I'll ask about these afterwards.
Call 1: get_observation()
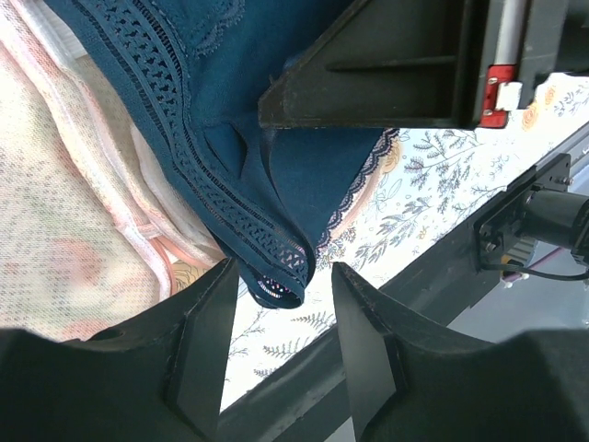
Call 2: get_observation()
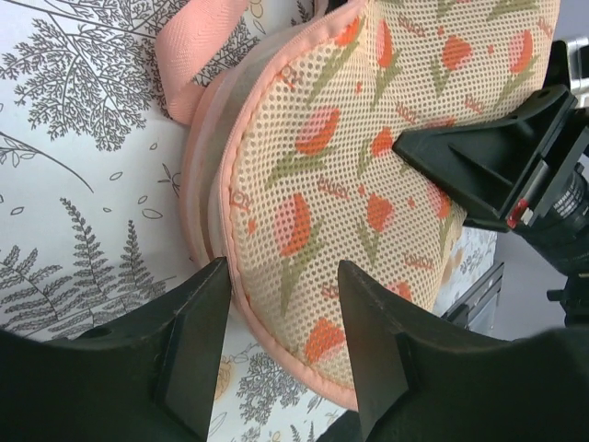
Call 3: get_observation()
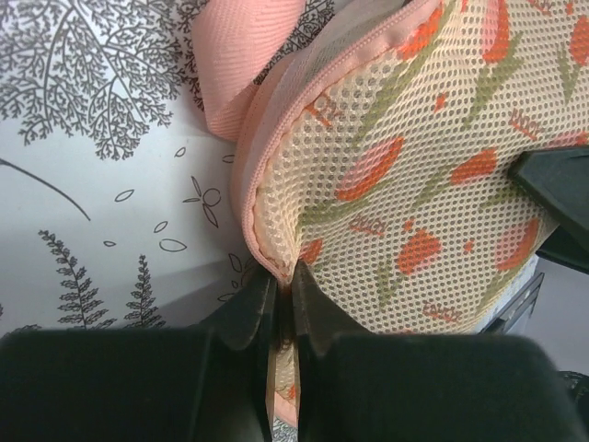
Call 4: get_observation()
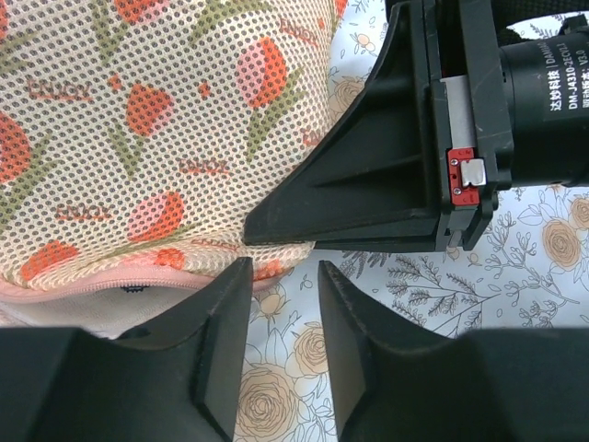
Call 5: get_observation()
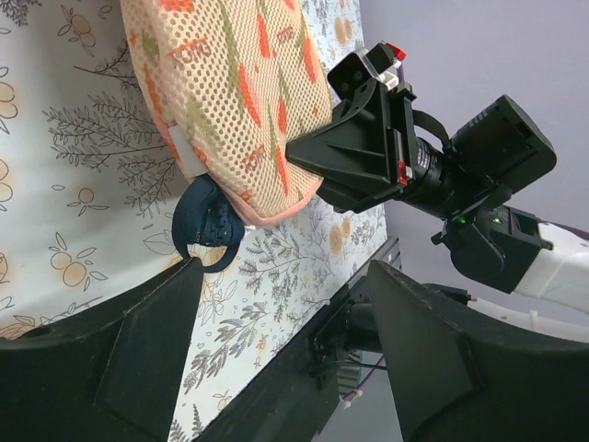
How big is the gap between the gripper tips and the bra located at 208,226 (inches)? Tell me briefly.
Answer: 1.8 in from the fingertips.
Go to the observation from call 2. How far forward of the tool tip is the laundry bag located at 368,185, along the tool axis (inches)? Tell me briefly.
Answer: 2.3 in ahead.
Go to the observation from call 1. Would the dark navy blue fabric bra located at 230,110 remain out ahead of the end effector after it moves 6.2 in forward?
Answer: no
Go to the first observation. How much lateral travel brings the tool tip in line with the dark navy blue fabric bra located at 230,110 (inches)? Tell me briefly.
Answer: About 1.0 in left, I think.
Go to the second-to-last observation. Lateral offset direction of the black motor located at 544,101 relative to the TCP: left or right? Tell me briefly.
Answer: Confirmed: right.
